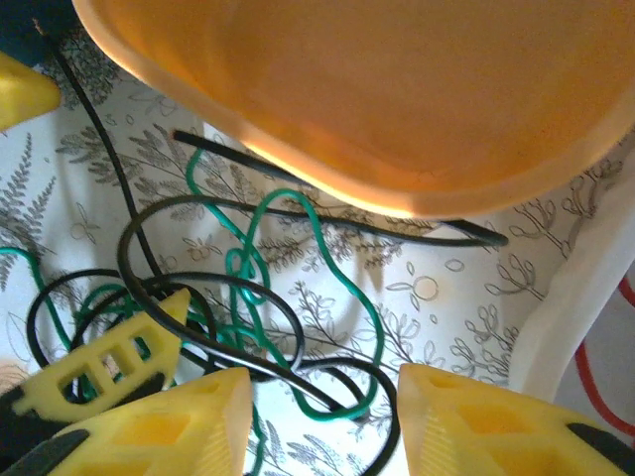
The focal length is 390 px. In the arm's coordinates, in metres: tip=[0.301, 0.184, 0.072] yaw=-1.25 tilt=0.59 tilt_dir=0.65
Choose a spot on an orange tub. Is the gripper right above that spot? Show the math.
Orange tub: at (397, 90)
Where the gripper would land: (355, 345)
Gap right in the image ≈ 0.020 m
Gap up in the image ≈ 0.099 m
Image right, in the arm's axes = (cos(yaw), sin(yaw)) = (cos(-1.25), sin(-1.25)) = (0.315, -0.949)
Image up, in the arm's axes = (-sin(yaw), cos(yaw)) = (0.949, 0.315)
Move = gap right × image right + gap up × image up = 0.020 × (0.315, -0.949) + 0.099 × (0.949, 0.315) = (0.100, 0.012) m
Target = tip + move = (0.301, 0.184) + (0.100, 0.012) = (0.401, 0.196) m
Distance to move = √(0.100² + 0.012²) = 0.101 m
Lined up (within 0.02 m)? 0.101 ≥ 0.02, so no
